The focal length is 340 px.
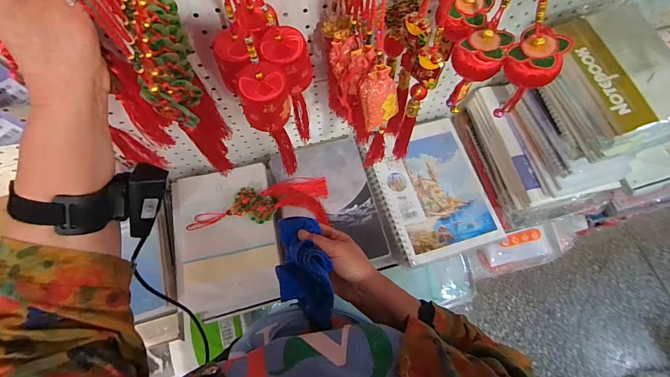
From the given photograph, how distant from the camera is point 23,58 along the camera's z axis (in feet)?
0.75

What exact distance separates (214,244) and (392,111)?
44.0cm

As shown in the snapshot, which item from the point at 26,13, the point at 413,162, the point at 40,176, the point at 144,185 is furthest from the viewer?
the point at 413,162

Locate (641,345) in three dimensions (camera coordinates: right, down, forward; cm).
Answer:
(120.8, 61.9, 134.5)

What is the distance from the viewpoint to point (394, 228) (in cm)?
66.7

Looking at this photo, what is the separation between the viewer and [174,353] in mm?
787

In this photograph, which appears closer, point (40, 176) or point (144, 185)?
point (40, 176)

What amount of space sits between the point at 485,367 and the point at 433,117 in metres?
0.58

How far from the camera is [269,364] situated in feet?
1.12

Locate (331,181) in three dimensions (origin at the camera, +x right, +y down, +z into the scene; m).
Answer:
(-0.006, -0.014, 0.676)

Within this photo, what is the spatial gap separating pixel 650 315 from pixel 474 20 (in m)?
1.66

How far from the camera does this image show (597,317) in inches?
54.43

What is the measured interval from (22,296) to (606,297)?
180.5 cm

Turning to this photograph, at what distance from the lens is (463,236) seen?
26.39 inches

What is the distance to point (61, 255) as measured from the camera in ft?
0.92

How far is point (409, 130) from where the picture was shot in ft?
1.71

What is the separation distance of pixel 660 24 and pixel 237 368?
0.96 meters

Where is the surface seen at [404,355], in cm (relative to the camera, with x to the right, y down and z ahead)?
(6.6, 15.8, 32.3)

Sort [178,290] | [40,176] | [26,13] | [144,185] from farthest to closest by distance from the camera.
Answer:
1. [178,290]
2. [144,185]
3. [40,176]
4. [26,13]

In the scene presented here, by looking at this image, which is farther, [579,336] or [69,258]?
[579,336]

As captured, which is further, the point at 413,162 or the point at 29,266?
the point at 413,162

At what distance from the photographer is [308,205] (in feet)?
2.20

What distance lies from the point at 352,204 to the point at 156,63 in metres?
0.43
